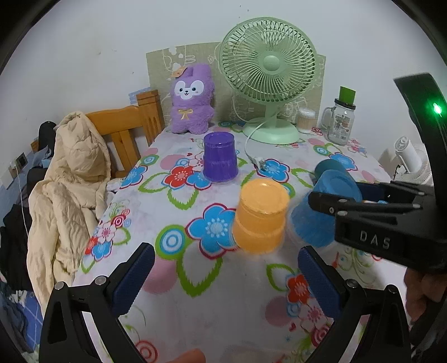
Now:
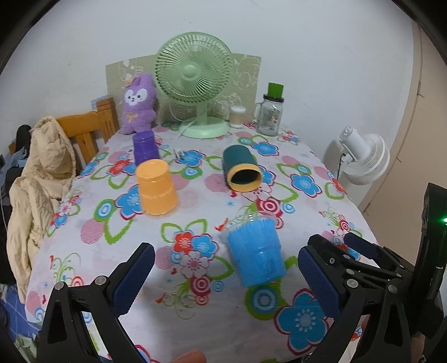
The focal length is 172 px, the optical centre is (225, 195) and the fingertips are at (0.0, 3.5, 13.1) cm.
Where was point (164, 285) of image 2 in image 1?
[283, 345]
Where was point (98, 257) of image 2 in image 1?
[176, 315]
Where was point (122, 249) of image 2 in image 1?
[215, 306]
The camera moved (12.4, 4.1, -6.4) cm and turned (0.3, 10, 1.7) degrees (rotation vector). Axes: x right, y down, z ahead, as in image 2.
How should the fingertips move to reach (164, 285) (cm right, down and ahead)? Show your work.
Match in image 1: (283, 345)
Lens distortion: too large to triangulate
Estimated depth ≈ 19.5 cm
Right of the camera ≈ -7.9 cm
Down from the camera ≈ 11.9 cm
From the fingertips = (right, down, depth) - fingertips = (-7.9, 11.9, 19.5) - (0.0, 3.5, 13.1) = (-7.9, 8.4, 6.4) cm
Would closing now pinch that exact spot? no
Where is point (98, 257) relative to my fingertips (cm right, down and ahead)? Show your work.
Match in image 1: (176, 315)
Lens distortion: too large to triangulate
Estimated depth ≈ 20.6 cm
Right of the camera ≈ -20.1 cm
Down from the camera ≈ 9.9 cm
From the fingertips = (right, down, depth) - fingertips = (-20.1, 9.9, 20.6) - (0.0, 3.5, 13.1) = (-20.1, 6.4, 7.5) cm
Would closing now pinch that exact spot? no
